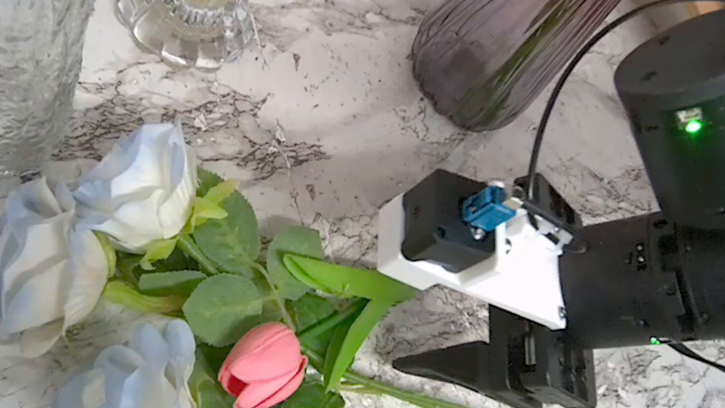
- Quick check: width of the pink tulip bud at (265, 363)?
a: 1 centimetre
b: 2 centimetres
c: 7 centimetres
d: 4 centimetres
- d: 4 centimetres
- Tell me how far into the scene the purple vase at (520, 19) sits, measured from the camera.
a: 39 centimetres
b: 20 centimetres
- a: 39 centimetres
- Give an estimate of the distance between the purple vase at (520, 19) and the pink tulip bud at (265, 363).
a: 85 centimetres
b: 47 centimetres
c: 15 centimetres
d: 26 centimetres
- d: 26 centimetres
- Let me know the depth of the pink tulip bud at (265, 363).
a: 104 centimetres
b: 15 centimetres
c: 29 centimetres
d: 54 centimetres
- c: 29 centimetres
